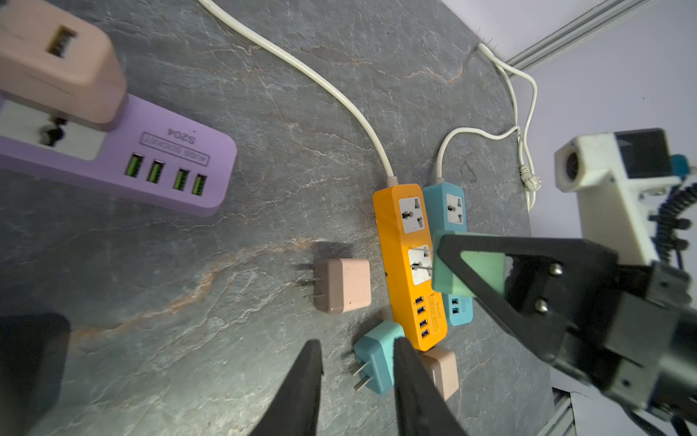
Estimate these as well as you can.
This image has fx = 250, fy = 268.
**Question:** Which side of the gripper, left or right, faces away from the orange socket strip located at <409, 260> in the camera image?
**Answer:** left

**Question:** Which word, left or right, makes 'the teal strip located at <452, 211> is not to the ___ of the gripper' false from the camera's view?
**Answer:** right

